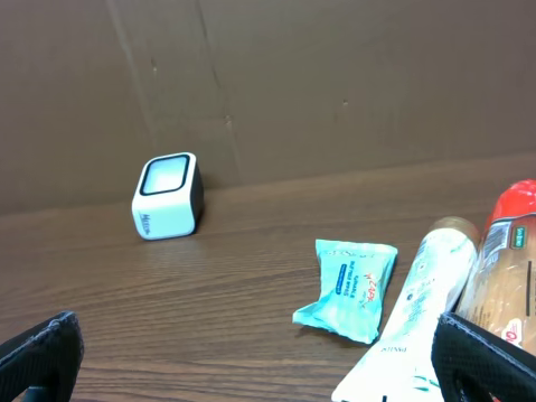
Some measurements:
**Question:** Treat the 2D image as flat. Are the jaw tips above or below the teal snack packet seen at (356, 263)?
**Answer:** below

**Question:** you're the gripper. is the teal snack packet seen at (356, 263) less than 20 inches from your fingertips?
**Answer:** yes

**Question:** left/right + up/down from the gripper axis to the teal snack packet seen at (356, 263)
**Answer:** 3.8 inches right / 5.2 inches down

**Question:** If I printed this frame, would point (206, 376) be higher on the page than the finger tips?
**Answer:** no

